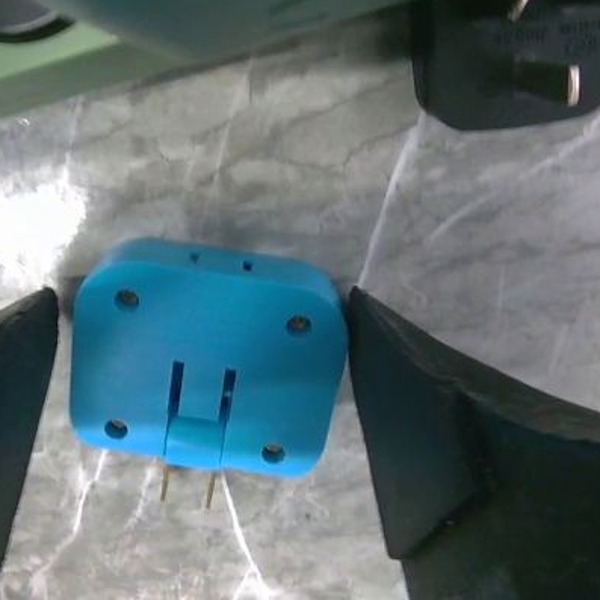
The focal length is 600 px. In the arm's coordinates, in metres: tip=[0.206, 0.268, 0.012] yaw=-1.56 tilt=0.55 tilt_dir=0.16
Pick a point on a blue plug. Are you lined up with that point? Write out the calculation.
Blue plug: at (206, 364)
Spot straight below the gripper: (198, 307)
Offset right in the picture ≈ 0.004 m
Offset up in the picture ≈ -0.007 m
Picture right, in the arm's axes = (cos(yaw), sin(yaw)) = (cos(-1.56), sin(-1.56)) = (0.011, -1.000)
Picture up, in the arm's axes = (-sin(yaw), cos(yaw)) = (1.000, 0.011)
Move = offset right · picture right + offset up · picture up = 0.004 · (0.011, -1.000) + (-0.007) · (1.000, 0.011) = (-0.007, -0.004) m
New position = tip + move = (0.206, 0.268) + (-0.007, -0.004) = (0.199, 0.264) m
Distance to move = √((-0.007)² + (-0.004)²) = 0.008 m
Lined up (within 0.02 m)? 0.008 < 0.02, so yes
